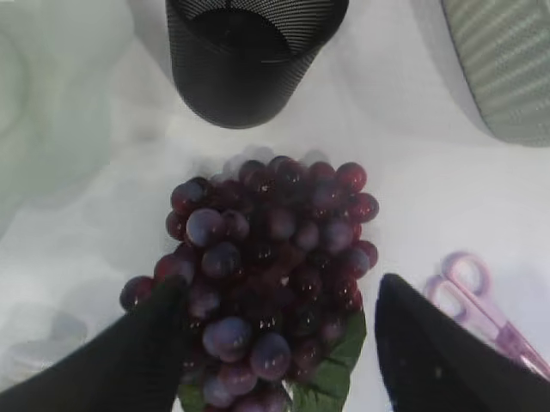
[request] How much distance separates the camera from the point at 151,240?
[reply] About 10 in
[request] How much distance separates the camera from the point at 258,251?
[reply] About 8 in
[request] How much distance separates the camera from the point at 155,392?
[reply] About 4 in
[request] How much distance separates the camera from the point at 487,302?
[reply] About 11 in
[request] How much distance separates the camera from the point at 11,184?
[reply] About 9 in
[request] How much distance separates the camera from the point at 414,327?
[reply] About 4 in
